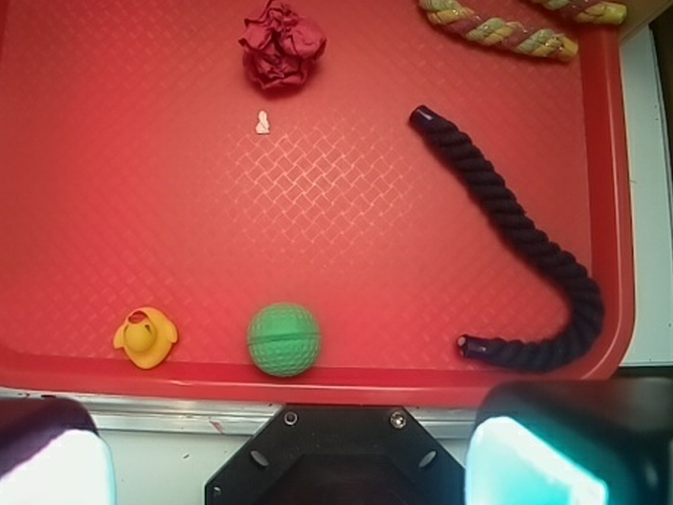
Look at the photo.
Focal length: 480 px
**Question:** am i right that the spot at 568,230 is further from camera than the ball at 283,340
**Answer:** Yes

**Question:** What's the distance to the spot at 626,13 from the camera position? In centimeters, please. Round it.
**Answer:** 31 cm

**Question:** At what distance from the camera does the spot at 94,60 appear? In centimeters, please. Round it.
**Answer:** 29 cm

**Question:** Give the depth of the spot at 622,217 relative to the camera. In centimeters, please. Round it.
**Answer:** 30 cm

